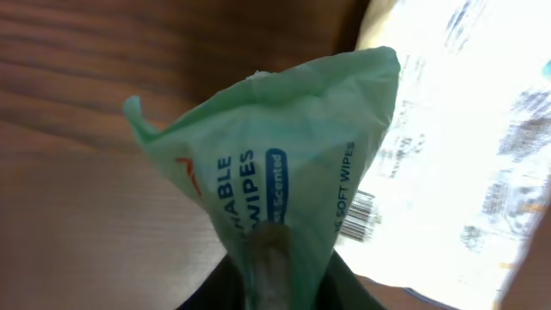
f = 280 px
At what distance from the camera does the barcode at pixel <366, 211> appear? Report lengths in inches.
around 5.2 in

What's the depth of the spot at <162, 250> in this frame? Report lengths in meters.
around 0.158 m

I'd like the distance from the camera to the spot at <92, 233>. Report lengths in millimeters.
around 150 mm

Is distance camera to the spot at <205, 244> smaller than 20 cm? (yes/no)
yes

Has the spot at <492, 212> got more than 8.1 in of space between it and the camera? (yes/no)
no

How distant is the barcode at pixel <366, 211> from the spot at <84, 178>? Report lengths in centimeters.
around 14.4 cm

